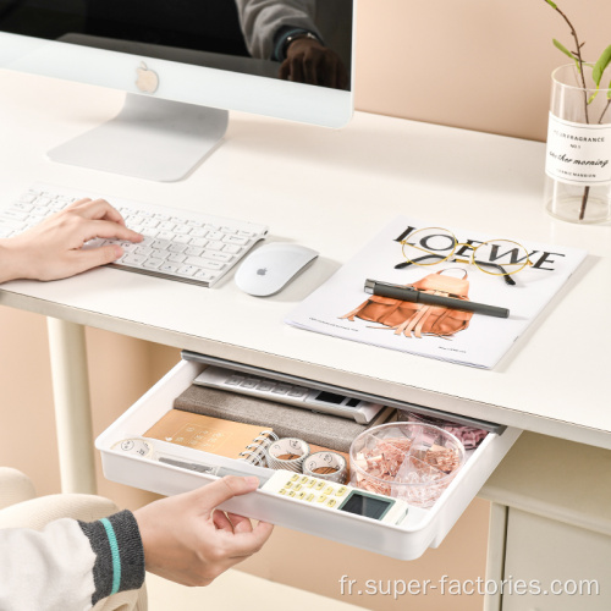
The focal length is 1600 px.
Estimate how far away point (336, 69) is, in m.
1.729
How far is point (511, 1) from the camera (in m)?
1.880
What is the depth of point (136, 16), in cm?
182.6
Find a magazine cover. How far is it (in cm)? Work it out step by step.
Pixel: (445, 279)
Endpoints: (286, 318), (577, 267)
Apparent size = sqrt((577 - 286)^2 + (318 - 267)^2) = 295 px
Physical size ≈ 29.1 cm
Depth = focal length * physical size / apparent size = 1600 * 29.1 / 295 = 157.8 cm
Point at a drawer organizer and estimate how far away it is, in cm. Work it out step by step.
Pixel: (290, 506)
Endpoints: (99, 436), (469, 499)
Apparent size = sqrt((469 - 99)^2 + (499 - 436)^2) = 375 px
Physical size ≈ 32.8 cm
Depth = focal length * physical size / apparent size = 1600 * 32.8 / 375 = 139.9 cm
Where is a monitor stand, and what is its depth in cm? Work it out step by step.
Pixel: (148, 139)
Endpoints: (49, 157), (226, 127)
Apparent size = sqrt((226 - 49)^2 + (157 - 127)^2) = 180 px
Physical size ≈ 21.3 cm
Depth = focal length * physical size / apparent size = 1600 * 21.3 / 180 = 189.3 cm
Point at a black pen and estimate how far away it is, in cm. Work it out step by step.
Pixel: (431, 298)
Endpoints: (365, 285), (508, 314)
Apparent size = sqrt((508 - 365)^2 + (314 - 285)^2) = 146 px
Physical size ≈ 14.2 cm
Depth = focal length * physical size / apparent size = 1600 * 14.2 / 146 = 155.6 cm
